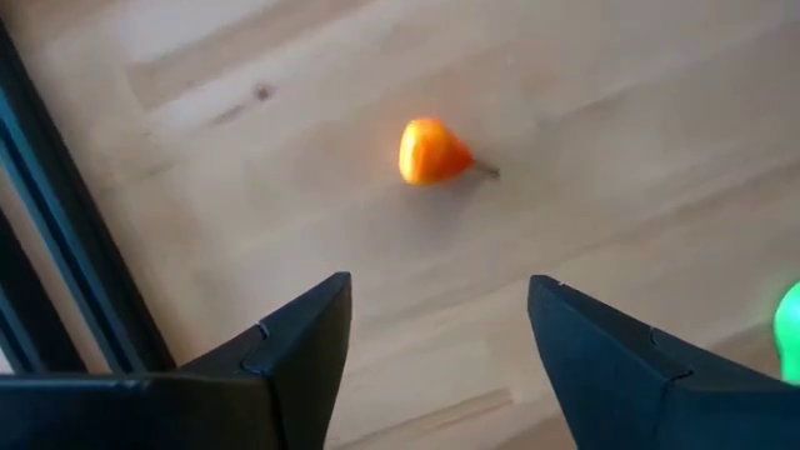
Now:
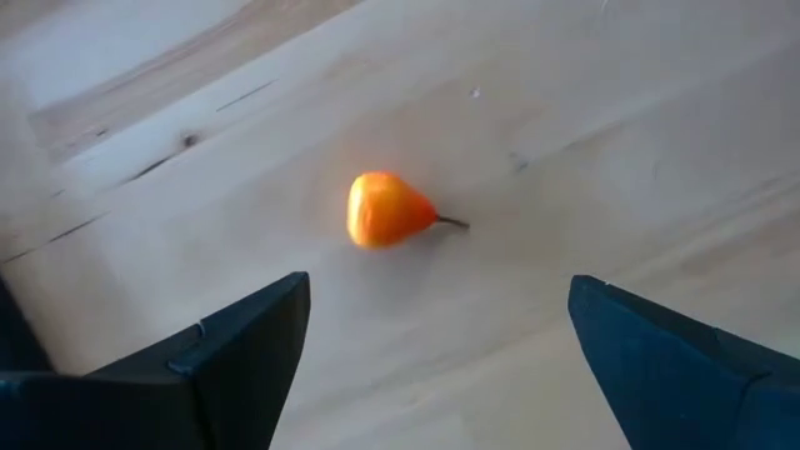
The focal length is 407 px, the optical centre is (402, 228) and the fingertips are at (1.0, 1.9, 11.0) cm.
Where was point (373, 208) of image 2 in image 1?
[425, 149]
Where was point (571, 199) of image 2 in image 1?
[584, 153]
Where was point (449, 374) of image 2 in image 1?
[474, 300]
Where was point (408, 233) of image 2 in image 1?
[450, 173]
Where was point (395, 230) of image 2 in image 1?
[441, 170]
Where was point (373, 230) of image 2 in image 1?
[423, 168]
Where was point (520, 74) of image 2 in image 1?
[545, 46]
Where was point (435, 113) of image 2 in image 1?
[474, 74]
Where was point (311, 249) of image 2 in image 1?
[365, 188]
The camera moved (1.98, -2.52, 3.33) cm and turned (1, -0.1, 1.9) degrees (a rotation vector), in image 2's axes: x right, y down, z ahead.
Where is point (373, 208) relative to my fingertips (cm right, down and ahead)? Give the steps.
Match in image 1: (425, 149)
Lens distortion: small
With the camera's turn undone = (425, 149) rotated by (-1, 0.1, -1.9) degrees = (423, 156)
Shift in y = 156 - 208 = -52 px
Pixels from centre = 156 - 228 = -72 px
Depth = (focal length × move down - pixels from centre × move ahead) / shift = (407 × (-2.52) - (-72) × 3.33) / (-52) = (-1025.64 - (-239.76)) / (-52) = -785.88 / (-52) = 15.1 cm
Right of the camera = (x - centre x) × depth / focal length = (373 - 402) × 15.1 / 407 = -1.1 cm
Down from the camera = (y - centre y) × depth / focal length = (208 - 228) × 15.1 / 407 = -0.7 cm
From the fingertips = (right, down, depth) - fingertips = (-1.1, -0.7, 15.1) - (1.0, 1.9, 11.0) = (-2.1, -2.6, 4.1) cm
Would the fingertips close on that exact spot? no
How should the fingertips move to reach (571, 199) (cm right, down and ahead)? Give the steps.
Match in image 1: (584, 153)
Lens distortion: small
With the camera's turn undone = (584, 153) rotated by (-1, 0.1, -1.9) degrees = (582, 154)
Shift in y = 154 - 199 = -45 px
Pixels from centre = 154 - 228 = -74 px
Depth = (focal length × move down - pixels from centre × move ahead) / shift = (407 × (-2.52) - (-74) × 3.33) / (-45) = (-1025.64 - (-246.42)) / (-45) = -779.22 / (-45) = 17.3 cm
Right of the camera = (x - centre x) × depth / focal length = (571 - 402) × 17.3 / 407 = 7.2 cm
Down from the camera = (y - centre y) × depth / focal length = (199 - 228) × 17.3 / 407 = -1.2 cm
From the fingertips = (right, down, depth) - fingertips = (7.2, -1.2, 17.3) - (1.0, 1.9, 11.0) = (6.2, -3.1, 6.3) cm
Would the fingertips close on that exact spot? no
